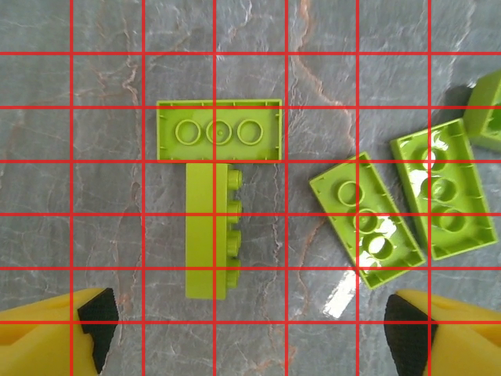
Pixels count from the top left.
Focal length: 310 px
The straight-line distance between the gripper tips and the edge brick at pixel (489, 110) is 0.136 m.
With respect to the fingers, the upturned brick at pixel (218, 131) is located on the left.
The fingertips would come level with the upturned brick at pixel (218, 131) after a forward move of 0.087 m.
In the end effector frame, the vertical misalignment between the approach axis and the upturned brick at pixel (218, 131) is 0.029 m up.
